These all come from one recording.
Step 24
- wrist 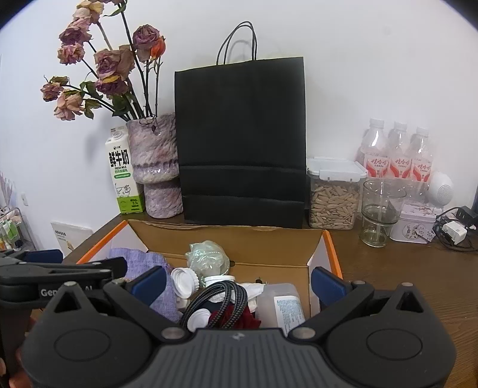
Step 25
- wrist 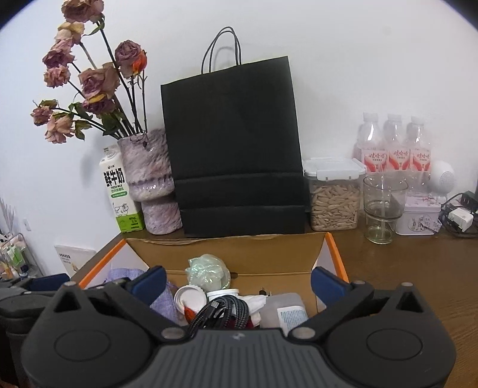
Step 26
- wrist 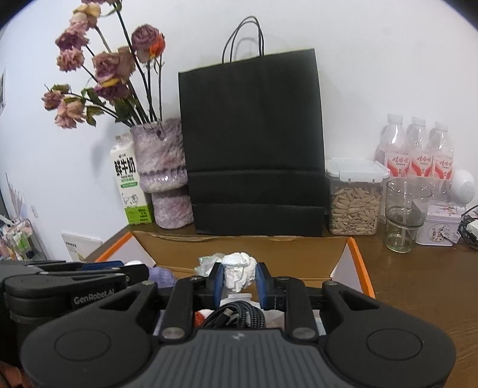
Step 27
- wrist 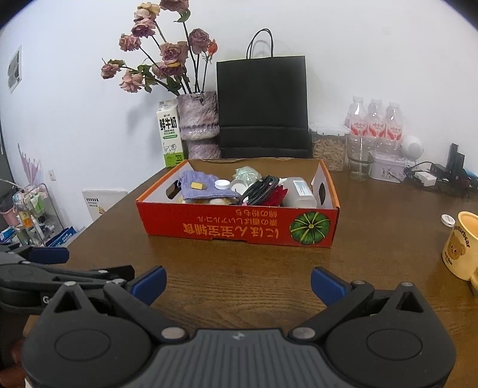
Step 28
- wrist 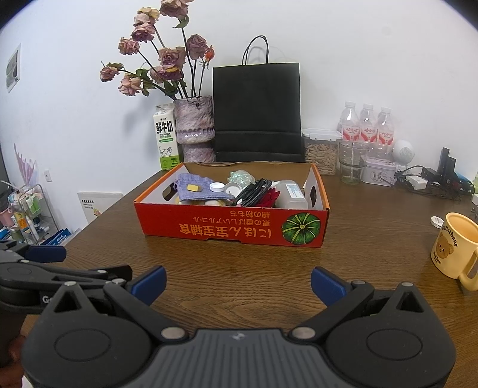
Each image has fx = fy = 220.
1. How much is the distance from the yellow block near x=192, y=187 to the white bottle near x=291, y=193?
about 18.3 cm
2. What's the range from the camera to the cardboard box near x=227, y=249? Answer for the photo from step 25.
about 32.0 cm
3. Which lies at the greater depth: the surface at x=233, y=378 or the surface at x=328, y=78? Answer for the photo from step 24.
the surface at x=328, y=78
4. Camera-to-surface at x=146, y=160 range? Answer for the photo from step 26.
about 41.9 cm
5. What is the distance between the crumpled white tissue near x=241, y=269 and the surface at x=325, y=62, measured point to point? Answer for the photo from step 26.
about 43.8 cm
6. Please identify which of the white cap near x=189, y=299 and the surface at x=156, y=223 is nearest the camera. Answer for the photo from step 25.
the white cap near x=189, y=299
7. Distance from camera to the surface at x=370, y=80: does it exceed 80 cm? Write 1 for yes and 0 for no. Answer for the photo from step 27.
0
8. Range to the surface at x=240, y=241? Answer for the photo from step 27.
about 36.1 cm
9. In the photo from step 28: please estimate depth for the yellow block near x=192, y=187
about 41.4 cm
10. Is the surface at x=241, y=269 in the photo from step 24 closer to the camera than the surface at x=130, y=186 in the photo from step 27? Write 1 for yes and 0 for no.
1
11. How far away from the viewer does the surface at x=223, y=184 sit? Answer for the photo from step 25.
about 42.2 cm
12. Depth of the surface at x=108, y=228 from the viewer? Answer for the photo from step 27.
about 43.6 cm
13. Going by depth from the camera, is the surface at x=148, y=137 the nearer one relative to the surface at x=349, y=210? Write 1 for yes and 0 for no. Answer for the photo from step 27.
0
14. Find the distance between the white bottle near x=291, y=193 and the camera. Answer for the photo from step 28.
about 37.4 cm
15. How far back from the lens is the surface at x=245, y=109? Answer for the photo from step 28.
about 58.6 cm
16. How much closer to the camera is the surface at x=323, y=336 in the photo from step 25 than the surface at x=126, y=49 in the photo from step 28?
40.5 cm
